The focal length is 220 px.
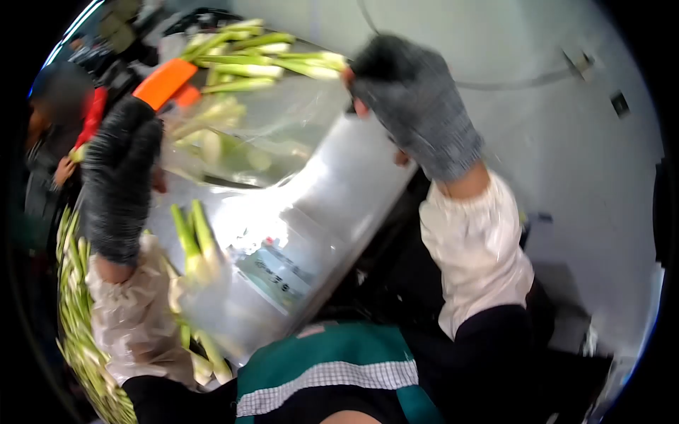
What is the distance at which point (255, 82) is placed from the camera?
0.548 metres

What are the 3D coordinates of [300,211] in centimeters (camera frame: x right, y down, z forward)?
(-9.4, -0.4, 52.0)

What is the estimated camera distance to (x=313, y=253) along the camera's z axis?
0.495 m

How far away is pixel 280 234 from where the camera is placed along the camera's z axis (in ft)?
1.661

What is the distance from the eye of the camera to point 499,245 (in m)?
0.161

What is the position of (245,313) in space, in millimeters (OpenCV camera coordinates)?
(-214, 228, 424)

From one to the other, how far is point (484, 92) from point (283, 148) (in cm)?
60.2

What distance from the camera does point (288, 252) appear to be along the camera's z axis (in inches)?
19.33

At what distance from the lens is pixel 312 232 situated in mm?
506

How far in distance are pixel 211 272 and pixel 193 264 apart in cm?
5.1

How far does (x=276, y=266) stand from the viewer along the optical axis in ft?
1.560

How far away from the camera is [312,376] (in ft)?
0.565

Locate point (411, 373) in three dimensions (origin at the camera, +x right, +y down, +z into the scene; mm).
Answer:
(79, 175, 180)

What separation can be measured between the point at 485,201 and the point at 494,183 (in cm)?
1.8

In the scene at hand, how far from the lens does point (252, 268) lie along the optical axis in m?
0.465
